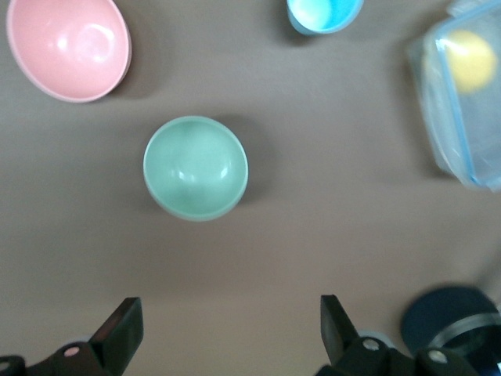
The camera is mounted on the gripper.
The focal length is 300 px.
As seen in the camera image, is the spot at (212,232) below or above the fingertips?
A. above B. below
A.
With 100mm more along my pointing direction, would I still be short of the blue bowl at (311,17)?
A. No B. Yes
B.
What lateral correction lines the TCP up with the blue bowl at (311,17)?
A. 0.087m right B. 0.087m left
A.
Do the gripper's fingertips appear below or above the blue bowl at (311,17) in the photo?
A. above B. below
B.
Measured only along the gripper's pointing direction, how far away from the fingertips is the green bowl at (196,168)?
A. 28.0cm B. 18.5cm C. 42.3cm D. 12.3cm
A.
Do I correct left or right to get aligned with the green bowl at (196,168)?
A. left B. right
A.
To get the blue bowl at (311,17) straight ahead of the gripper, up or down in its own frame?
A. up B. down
A.
